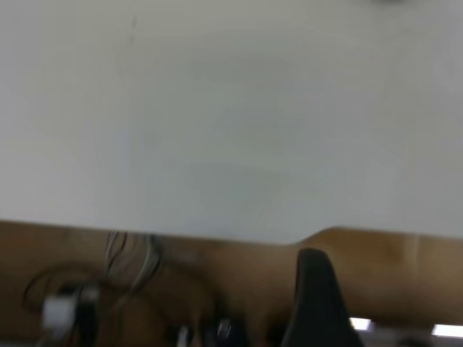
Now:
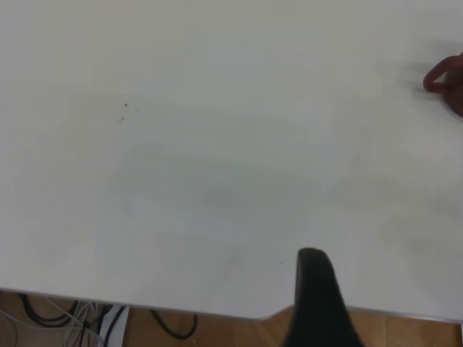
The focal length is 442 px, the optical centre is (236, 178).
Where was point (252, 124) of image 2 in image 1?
[275, 34]
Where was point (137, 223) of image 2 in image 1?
[159, 156]
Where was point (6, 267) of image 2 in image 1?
[39, 205]
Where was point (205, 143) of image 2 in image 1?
[224, 61]
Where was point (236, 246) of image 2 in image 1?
[262, 175]
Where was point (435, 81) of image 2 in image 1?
out of view
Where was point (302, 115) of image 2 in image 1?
[333, 18]
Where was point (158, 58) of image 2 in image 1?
out of view
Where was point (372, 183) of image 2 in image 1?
[411, 97]
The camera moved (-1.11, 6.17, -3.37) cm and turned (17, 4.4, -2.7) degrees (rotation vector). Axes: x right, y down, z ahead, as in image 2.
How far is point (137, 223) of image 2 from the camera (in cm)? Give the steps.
Match in image 1: (159, 156)
Lens distortion: small
Corrected for the turn = (159, 156) rotated by (-17, -4.4, 2.7) degrees = (118, 286)
Disparity in y = 286 - 223 = 63 px
Pixels from centre = 286 - 178 = 108 px
Depth = (focal length * move down - pixels from centre * move ahead) / disparity = (442 * 6.17 - 108 * (-3.37)) / 63 = (2727.14 - (-363.96)) / 63 = 3091.1 / 63 = 49.1 cm
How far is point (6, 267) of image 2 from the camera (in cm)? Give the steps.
Match in image 1: (39, 205)
Lens distortion: small
Corrected for the turn = (39, 205) rotated by (-17, -4.4, 2.7) degrees = (-22, 336)
Disparity in y = 336 - 267 = 69 px
Pixels from centre = 336 - 178 = 158 px
Depth = (focal length * move down - pixels from centre * move ahead) / disparity = (442 * 6.17 - 158 * (-3.37)) / 69 = (2727.14 - (-532.46)) / 69 = 3259.6 / 69 = 47.2 cm
